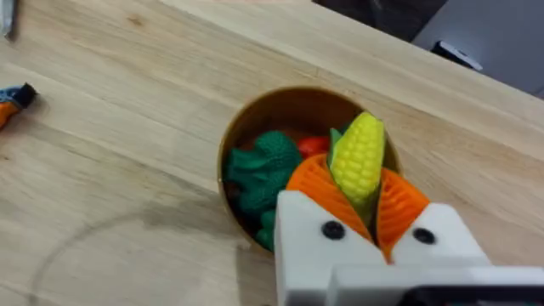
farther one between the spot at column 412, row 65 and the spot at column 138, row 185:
The spot at column 412, row 65
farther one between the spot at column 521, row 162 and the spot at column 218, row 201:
The spot at column 521, row 162
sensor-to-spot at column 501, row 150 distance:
0.377 m
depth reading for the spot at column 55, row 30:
0.336 m
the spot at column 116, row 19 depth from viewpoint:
0.350 m
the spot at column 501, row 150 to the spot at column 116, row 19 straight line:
0.481 m
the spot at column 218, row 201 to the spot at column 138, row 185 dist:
0.079 m
